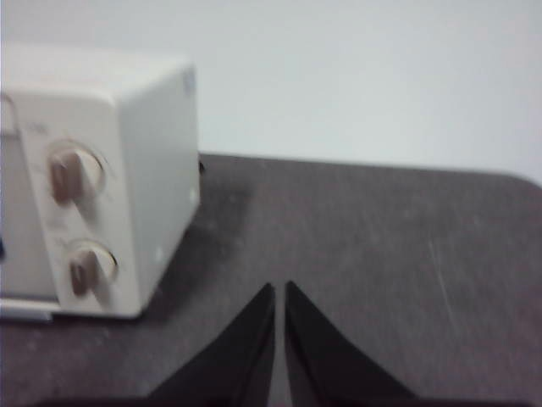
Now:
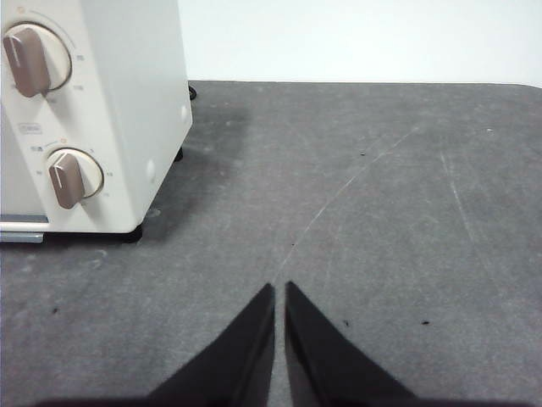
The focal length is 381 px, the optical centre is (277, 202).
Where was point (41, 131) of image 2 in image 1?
[67, 229]
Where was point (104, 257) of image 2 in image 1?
[106, 336]
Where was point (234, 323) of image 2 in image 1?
on the gripper
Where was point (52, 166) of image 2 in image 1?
[73, 262]
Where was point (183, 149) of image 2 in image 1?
[188, 228]
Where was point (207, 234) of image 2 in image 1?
[205, 317]
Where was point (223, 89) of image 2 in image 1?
[229, 164]
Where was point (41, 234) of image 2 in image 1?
[50, 313]
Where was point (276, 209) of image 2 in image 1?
hidden
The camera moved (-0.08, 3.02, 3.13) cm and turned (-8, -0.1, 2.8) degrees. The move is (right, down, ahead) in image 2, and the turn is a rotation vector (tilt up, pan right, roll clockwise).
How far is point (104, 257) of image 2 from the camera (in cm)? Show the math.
In image 1: (106, 336)
Lens distortion: small
Without the rotation = (106, 336) rotated by (8, 0.1, -2.8) degrees = (119, 286)
Disparity in y = 286 - 257 = 29 px
Pixels from centre = 286 - 202 = 84 px
Depth = (focal length * move down - pixels from centre * move ahead) / disparity = (381 * 3.02 - 84 * 3.13) / 29 = (1150.62 - 262.92) / 29 = 887.7 / 29 = 30.6 cm
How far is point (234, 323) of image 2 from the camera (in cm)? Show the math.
In image 1: it moves with the camera, so can't triangulate
Estimated depth: about 9.2 cm
